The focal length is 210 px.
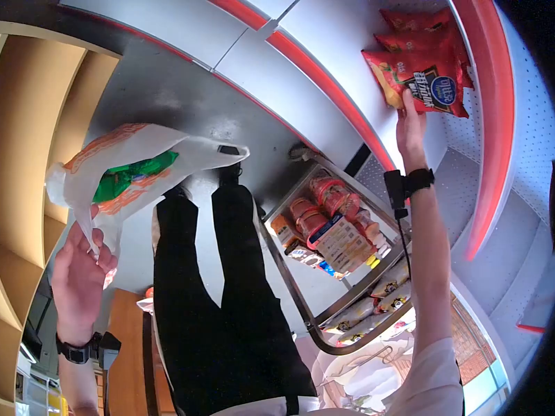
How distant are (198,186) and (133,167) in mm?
484

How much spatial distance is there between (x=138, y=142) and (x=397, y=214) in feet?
1.798

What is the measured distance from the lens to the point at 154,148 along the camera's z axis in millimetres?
390

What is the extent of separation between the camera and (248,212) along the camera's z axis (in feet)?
2.663

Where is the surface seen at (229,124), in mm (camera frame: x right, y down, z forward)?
(-192, -353, 834)

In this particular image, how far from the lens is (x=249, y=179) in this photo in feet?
3.199

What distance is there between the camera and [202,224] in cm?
77.5

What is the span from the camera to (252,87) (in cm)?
62.6

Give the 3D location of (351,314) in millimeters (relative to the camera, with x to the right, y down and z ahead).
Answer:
(224, 301, 534)

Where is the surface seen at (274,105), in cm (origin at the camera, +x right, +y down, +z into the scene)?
(0.1, -35.2, 67.9)

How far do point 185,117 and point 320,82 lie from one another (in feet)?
2.031

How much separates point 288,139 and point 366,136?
59.5 cm

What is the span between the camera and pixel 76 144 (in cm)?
53.3

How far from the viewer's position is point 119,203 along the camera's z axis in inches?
16.36

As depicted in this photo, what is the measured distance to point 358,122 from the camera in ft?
1.312

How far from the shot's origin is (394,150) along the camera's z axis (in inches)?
17.98
